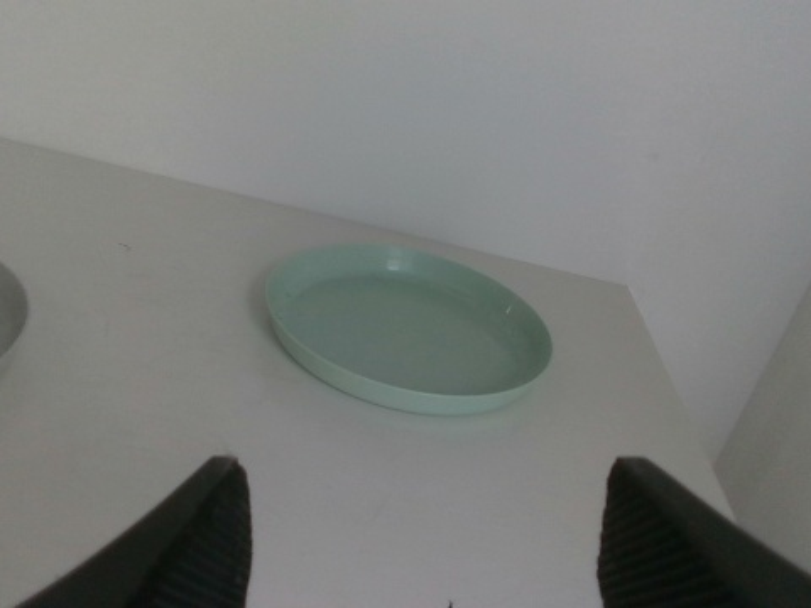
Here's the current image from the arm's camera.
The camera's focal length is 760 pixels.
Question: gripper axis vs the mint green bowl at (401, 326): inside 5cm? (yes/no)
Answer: no

